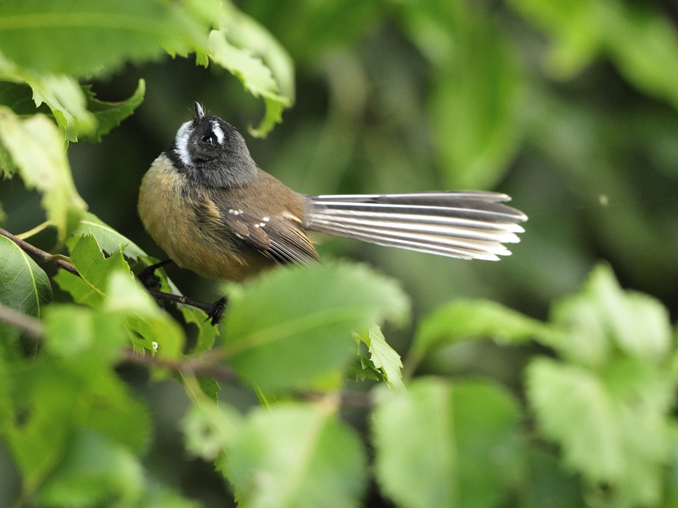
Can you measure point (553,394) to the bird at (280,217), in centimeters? 22.2
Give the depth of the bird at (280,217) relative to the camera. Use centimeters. 46.5
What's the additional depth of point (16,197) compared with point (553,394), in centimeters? 27.4
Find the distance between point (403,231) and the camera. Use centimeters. 45.4
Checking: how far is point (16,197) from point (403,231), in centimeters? 17.5
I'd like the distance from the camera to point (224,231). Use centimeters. 44.6
